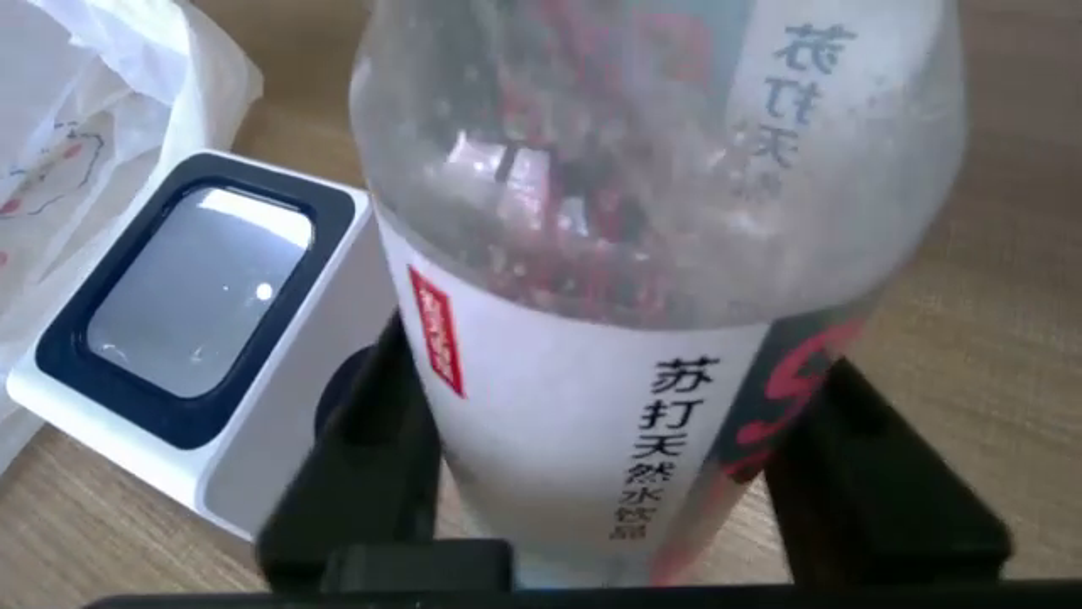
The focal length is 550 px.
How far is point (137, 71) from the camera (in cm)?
33.6
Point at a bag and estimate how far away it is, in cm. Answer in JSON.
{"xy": [132, 85], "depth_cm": 34.9}
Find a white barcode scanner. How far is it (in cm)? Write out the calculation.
Pixel: (230, 301)
Edge pixels: (125, 467), (306, 176)
Span in the image = √((306 − 125)² + (467 − 176)²) = 343 px
Real span ≈ 10.5 cm
Distance from the camera = focal length × real span / span in the image = 550 × 10.5 / 343 = 16.8 cm
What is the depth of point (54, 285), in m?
0.281
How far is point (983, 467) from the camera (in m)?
0.175
